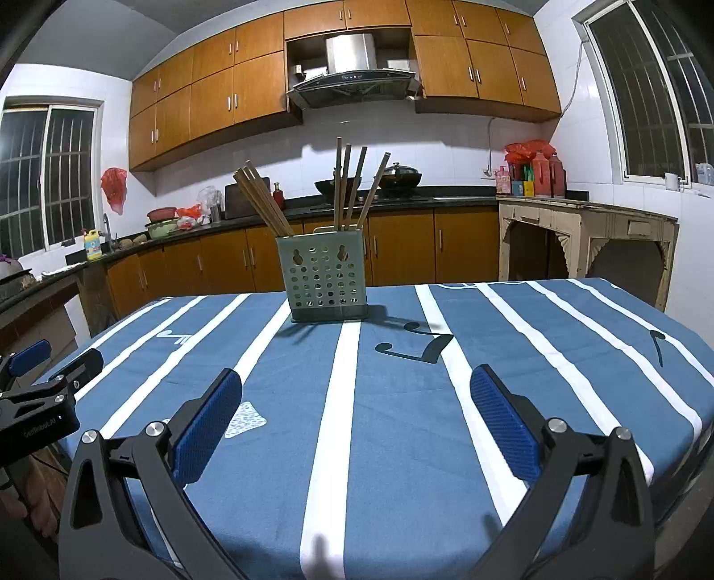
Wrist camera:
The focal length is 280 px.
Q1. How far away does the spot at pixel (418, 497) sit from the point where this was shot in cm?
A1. 15.1 cm

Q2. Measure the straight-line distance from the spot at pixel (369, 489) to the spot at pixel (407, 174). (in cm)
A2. 169.7 cm

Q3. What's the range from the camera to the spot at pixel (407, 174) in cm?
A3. 159.1 cm

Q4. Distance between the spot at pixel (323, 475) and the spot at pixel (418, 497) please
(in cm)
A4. 7.4 cm

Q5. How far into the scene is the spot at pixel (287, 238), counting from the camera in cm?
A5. 39.7 cm

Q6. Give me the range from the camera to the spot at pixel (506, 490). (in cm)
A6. 13.8 cm

